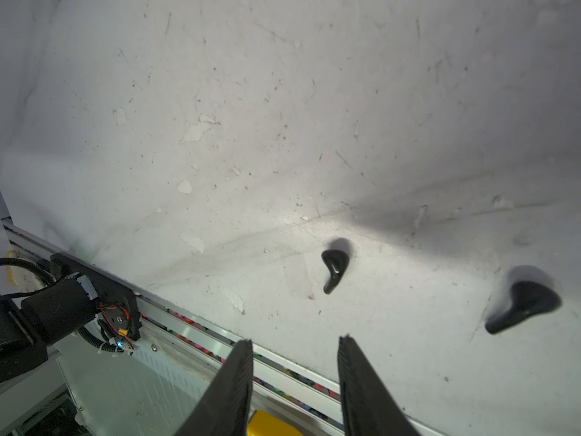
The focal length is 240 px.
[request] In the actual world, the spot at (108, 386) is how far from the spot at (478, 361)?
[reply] ~59.2 cm
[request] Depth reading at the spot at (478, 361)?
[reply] ~13.1 cm
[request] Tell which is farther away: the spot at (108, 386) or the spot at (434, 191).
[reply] The spot at (108, 386)
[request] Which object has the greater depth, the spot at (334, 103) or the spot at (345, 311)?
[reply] The spot at (345, 311)
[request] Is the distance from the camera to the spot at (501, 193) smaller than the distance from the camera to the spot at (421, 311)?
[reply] Yes
